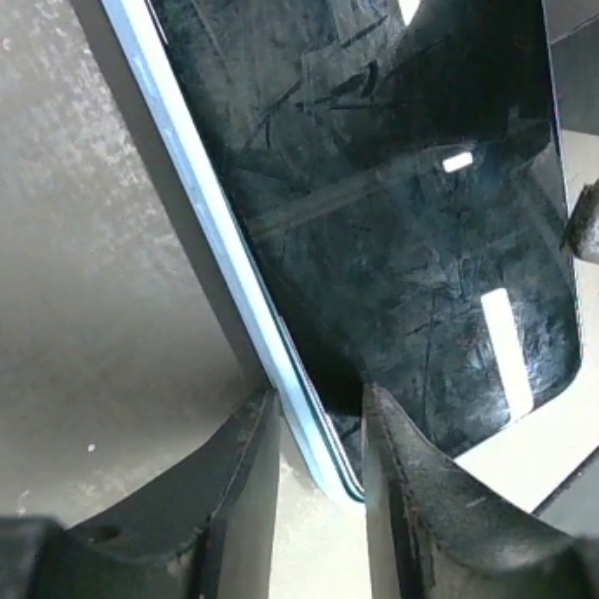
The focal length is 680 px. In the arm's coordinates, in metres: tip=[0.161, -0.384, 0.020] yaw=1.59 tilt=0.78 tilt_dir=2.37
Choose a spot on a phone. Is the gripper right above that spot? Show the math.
Phone: at (341, 56)
Where the gripper would land: (317, 404)
Offset right in the picture ≈ 0.004 m
Offset up in the picture ≈ 0.072 m
Picture right, in the arm's axes = (cos(yaw), sin(yaw)) = (cos(1.59), sin(1.59)) = (-0.019, 1.000)
Picture up, in the arm's axes = (-sin(yaw), cos(yaw)) = (-1.000, -0.019)
Move = offset right × picture right + offset up × picture up = 0.004 × (-0.019, 1.000) + 0.072 × (-1.000, -0.019) = (-0.072, 0.003) m
Goal = tip + move = (0.161, -0.384) + (-0.072, 0.003) = (0.089, -0.381) m
Length of the move = √((-0.072)² + 0.003²) = 0.072 m
Lined up (within 0.02 m)? 0.072 ≥ 0.02, so no
